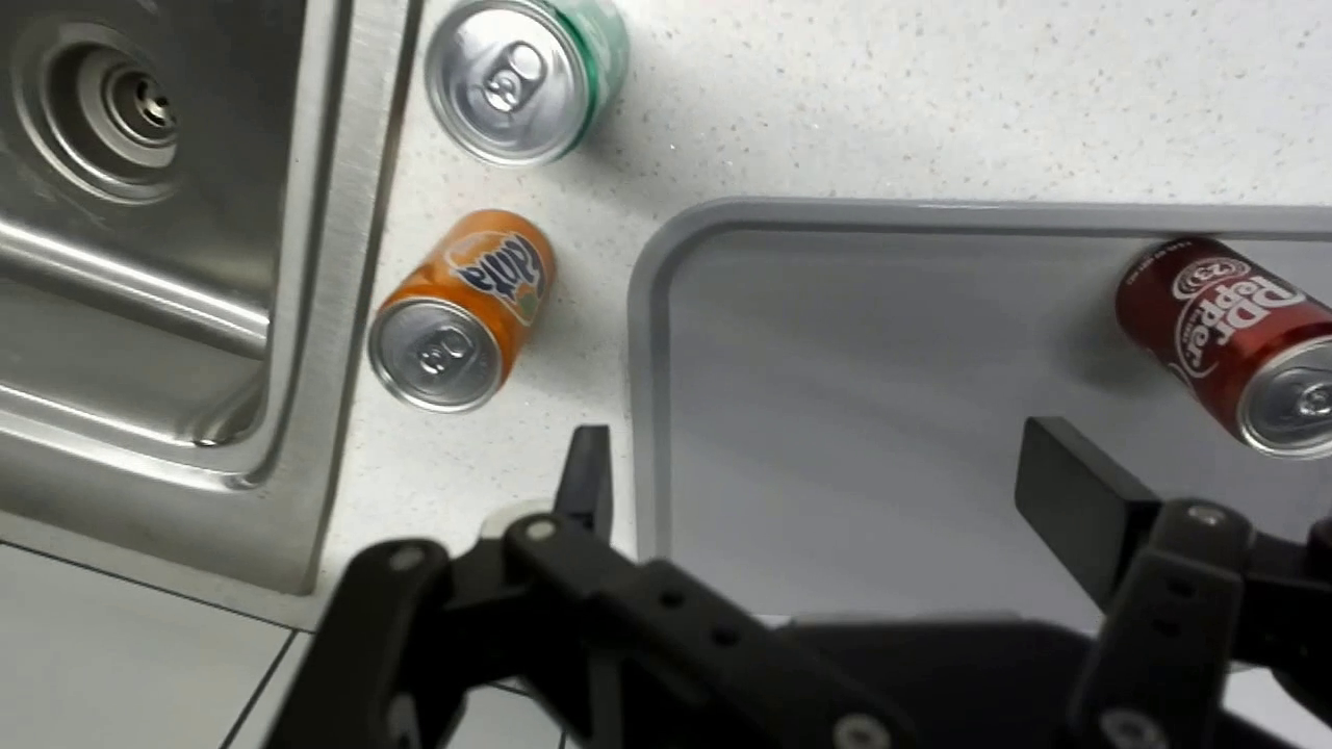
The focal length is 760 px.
A vertical partition drawn in the image halfway between the green can at pixel 529,55 and the dark red can at pixel 1213,313 splits the picture in two. Which part holds the dark red can at pixel 1213,313: left or right?
Right
With image rows numbered from the top starting at zero, is the row number of the green can at pixel 529,55 smaller than that of the dark red can at pixel 1213,313?
Yes
After rotating the image 360 degrees, does the dark red can at pixel 1213,313 appear to the left of the green can at pixel 529,55?
No
With scissors working down from the picture's top, which of the green can at pixel 529,55 or the dark red can at pixel 1213,313 do they reach first?
The green can
